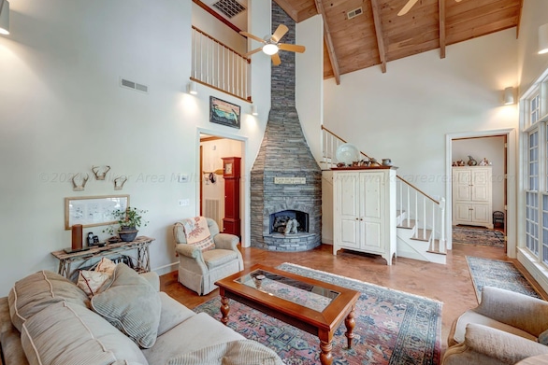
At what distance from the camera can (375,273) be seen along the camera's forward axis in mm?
3750

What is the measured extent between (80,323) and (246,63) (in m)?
5.20

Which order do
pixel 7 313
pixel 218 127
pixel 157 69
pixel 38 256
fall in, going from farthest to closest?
1. pixel 218 127
2. pixel 157 69
3. pixel 38 256
4. pixel 7 313

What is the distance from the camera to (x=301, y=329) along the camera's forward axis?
1780 millimetres

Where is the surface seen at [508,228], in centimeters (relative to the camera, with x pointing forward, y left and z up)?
(448, -441, -86)

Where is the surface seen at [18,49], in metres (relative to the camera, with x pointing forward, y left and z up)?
(2.45, 2.60, 1.36)

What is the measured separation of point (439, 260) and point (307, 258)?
229cm

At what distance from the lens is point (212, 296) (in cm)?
300

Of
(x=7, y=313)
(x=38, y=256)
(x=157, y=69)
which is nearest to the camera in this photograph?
(x=7, y=313)

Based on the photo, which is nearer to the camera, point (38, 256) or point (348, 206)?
point (38, 256)

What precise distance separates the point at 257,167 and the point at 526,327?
429cm

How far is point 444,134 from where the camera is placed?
4985 millimetres

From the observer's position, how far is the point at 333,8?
5164 millimetres

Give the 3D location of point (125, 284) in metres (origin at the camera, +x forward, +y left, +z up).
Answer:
(1.47, 0.89, -0.61)

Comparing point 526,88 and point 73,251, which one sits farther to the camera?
point 526,88

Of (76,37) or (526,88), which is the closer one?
(76,37)

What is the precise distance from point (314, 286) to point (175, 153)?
2887mm

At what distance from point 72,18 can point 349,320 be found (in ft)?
14.3

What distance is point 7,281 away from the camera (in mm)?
2464

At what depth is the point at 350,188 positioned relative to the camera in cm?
453

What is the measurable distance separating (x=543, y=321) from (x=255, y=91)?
5.12 meters

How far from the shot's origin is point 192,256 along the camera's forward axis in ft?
9.82

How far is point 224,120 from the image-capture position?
4.56 meters
